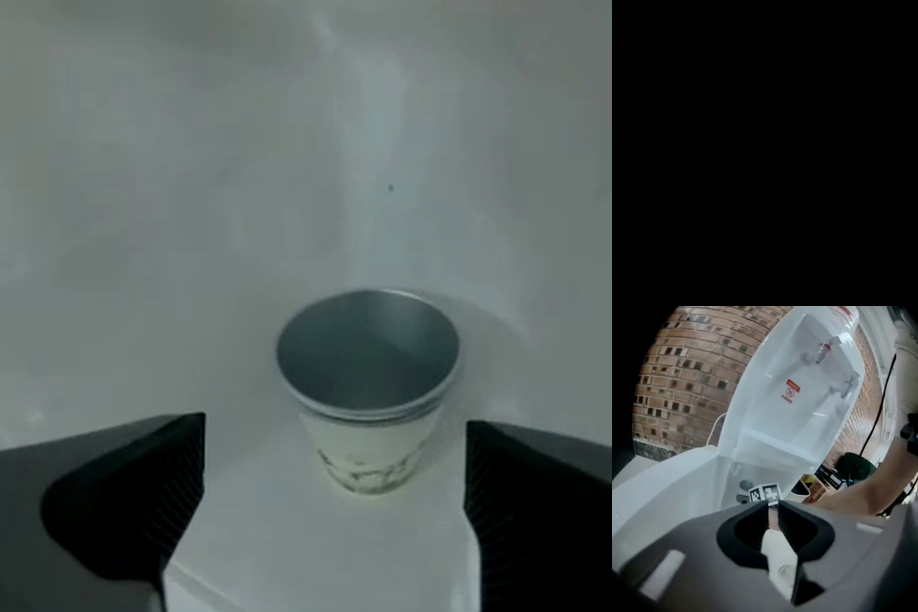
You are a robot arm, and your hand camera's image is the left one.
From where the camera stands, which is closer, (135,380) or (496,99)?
(496,99)

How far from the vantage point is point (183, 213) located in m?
0.299

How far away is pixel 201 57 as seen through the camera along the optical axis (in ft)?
0.859

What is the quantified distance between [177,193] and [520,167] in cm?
34.0

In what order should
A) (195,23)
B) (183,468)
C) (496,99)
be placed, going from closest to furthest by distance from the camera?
(183,468)
(496,99)
(195,23)

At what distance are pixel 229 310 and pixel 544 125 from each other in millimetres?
363

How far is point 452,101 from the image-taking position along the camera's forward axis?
22.6cm

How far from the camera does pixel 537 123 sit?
200 mm

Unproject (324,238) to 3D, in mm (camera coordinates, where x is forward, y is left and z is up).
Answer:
(313, -19, 72)

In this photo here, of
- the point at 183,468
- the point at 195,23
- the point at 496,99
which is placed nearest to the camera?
the point at 183,468

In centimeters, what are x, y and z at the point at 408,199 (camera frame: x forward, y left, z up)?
(27.7, -10.1, 10.5)

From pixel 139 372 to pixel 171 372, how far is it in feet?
0.121

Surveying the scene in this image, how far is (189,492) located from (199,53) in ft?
1.263

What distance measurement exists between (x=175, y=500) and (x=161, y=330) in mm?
279

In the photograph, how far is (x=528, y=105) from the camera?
197 millimetres

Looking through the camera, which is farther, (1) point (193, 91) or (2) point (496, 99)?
(1) point (193, 91)

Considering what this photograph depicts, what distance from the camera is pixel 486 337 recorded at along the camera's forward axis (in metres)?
0.273

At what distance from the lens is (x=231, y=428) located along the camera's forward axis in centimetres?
30.0

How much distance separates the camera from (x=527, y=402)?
250mm

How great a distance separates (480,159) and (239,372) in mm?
325

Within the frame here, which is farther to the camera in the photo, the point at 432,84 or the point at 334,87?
the point at 334,87

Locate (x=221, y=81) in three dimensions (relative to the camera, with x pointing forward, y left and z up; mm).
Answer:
(268, 94, 235)

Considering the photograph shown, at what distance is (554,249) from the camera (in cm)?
22.7
